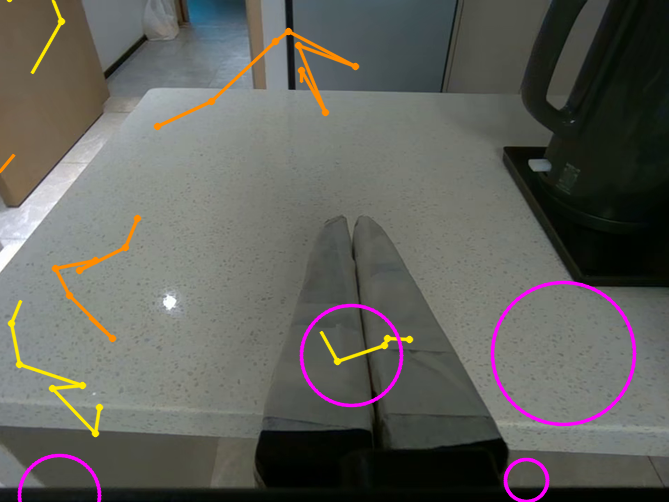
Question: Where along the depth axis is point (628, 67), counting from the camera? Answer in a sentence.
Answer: The photo places point (628, 67) at a depth of 41.0 cm.

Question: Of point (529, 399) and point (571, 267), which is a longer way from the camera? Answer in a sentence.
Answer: Depth comparison of point (529, 399) and point (571, 267): the farther is point (571, 267).

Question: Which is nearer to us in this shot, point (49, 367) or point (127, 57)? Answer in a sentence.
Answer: Depth-wise, of point (49, 367) and point (127, 57), the nearer is point (49, 367).

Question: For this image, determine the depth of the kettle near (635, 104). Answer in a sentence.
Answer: The camera sees the kettle near (635, 104) at a depth of 41.8 cm.

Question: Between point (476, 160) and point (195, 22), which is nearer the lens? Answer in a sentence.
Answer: Between point (195, 22) and point (476, 160), the lens is nearest to point (476, 160).

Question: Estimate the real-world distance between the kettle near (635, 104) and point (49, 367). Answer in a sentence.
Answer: The direct distance between the kettle near (635, 104) and point (49, 367) works out to 54.8 cm.

